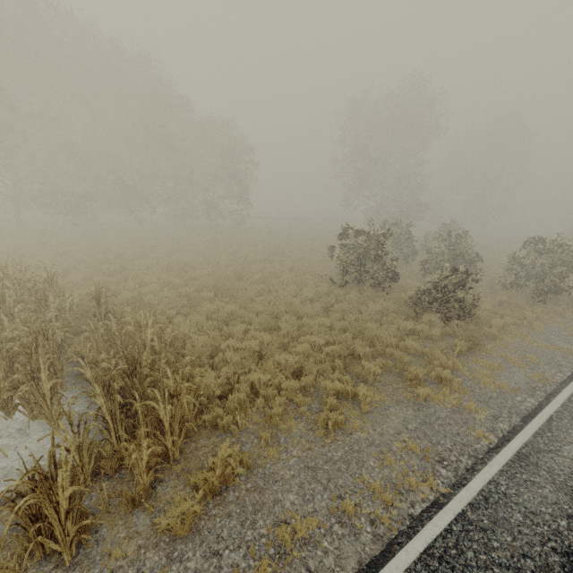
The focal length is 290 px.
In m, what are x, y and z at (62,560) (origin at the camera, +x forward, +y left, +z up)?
(3.66, 2.87, -3.50)

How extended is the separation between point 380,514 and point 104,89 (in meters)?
31.7

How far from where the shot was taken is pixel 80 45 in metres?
23.2

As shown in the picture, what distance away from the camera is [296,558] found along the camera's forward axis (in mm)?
3850

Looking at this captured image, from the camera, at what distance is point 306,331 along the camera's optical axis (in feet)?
33.2

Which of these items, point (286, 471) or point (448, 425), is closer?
point (286, 471)

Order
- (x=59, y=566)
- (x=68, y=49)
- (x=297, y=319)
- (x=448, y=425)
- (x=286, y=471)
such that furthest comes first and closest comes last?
(x=68, y=49) > (x=297, y=319) > (x=448, y=425) > (x=286, y=471) > (x=59, y=566)

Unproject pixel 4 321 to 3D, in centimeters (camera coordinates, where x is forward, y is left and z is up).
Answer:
(744, 734, -92)

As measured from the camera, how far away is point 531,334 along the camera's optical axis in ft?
37.7

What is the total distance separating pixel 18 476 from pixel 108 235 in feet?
76.2

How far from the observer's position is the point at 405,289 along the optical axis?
15.5 meters

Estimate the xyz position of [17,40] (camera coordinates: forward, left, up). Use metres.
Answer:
(19.14, 17.97, 16.42)

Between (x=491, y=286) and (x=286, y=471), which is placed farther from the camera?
(x=491, y=286)

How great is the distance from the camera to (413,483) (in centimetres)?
484

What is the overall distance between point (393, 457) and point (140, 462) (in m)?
4.32

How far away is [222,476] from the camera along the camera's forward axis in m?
4.66

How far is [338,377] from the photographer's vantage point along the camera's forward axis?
7.50 meters

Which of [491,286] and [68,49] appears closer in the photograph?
[491,286]

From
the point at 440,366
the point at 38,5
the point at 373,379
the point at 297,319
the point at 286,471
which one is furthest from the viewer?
the point at 38,5
